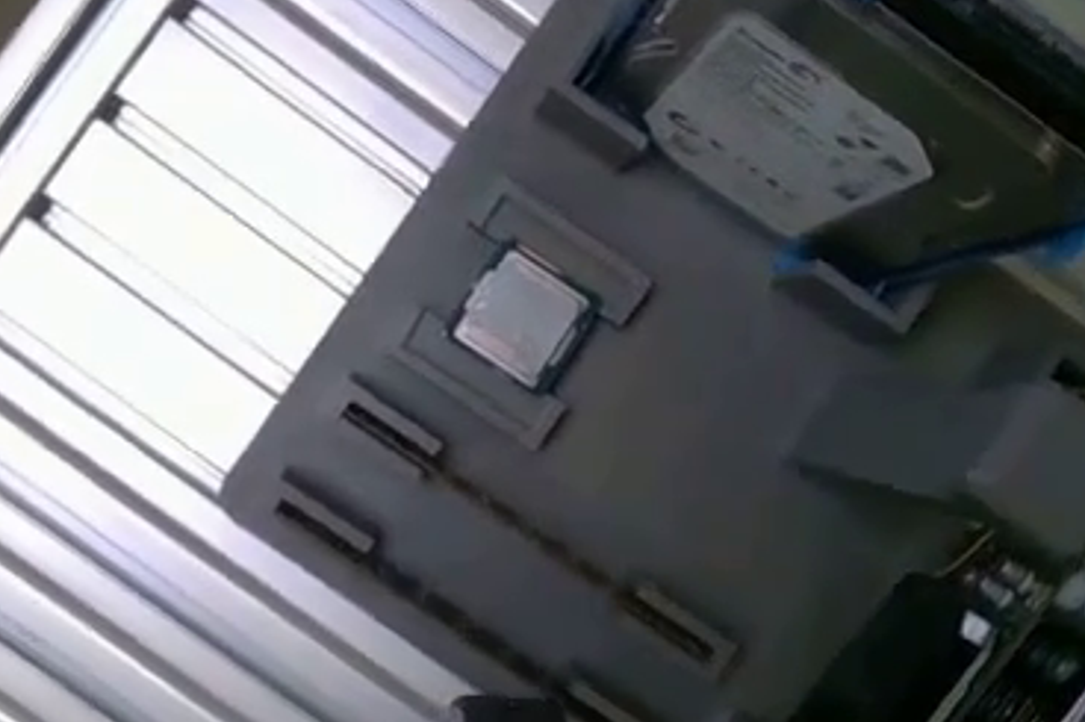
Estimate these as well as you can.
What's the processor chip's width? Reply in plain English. Approximately 0.034 m.
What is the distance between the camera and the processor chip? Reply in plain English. 0.357 m from the camera.
